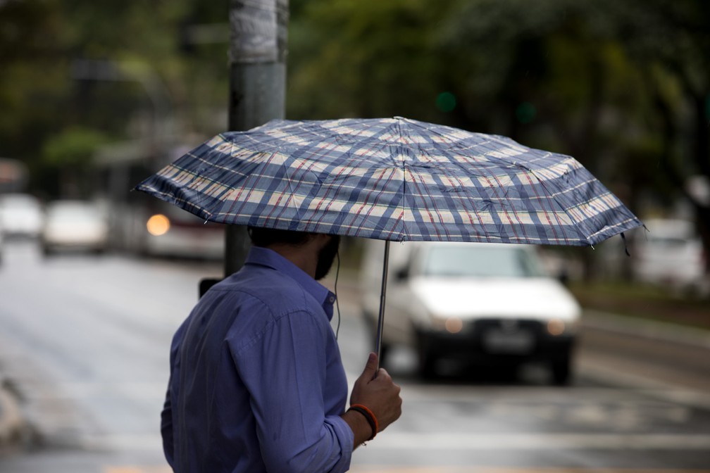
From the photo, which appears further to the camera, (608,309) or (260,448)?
(608,309)

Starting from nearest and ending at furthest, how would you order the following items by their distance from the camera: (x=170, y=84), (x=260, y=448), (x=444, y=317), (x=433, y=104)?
(x=260, y=448), (x=444, y=317), (x=433, y=104), (x=170, y=84)

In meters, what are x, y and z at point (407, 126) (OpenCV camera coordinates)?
(0.14, -0.29, 3.23)

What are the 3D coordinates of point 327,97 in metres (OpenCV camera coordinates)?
(-0.83, -4.15, 36.91)

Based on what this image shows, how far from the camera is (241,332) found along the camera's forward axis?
2.84m

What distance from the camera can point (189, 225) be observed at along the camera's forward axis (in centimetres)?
3709

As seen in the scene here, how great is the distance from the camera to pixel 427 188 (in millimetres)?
2943

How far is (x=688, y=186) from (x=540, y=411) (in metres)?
16.1

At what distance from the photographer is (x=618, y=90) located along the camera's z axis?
29484 millimetres

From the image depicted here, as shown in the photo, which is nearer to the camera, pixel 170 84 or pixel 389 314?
pixel 389 314

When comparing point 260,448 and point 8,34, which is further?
point 8,34

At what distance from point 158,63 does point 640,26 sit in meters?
36.4

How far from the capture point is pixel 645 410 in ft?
38.9

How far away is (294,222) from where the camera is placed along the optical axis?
2.84 metres

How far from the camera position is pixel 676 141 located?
2550cm

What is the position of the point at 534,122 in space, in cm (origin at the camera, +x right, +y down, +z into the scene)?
(482, -308, 3325)

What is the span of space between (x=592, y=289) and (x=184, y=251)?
1420cm

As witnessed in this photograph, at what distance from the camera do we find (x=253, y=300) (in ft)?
9.48

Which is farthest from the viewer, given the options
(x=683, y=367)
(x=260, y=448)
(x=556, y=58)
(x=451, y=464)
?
(x=556, y=58)

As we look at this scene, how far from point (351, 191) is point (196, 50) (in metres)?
32.2

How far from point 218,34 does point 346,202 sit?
37.9 meters

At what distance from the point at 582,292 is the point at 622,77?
5.03m

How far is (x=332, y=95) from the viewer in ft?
118
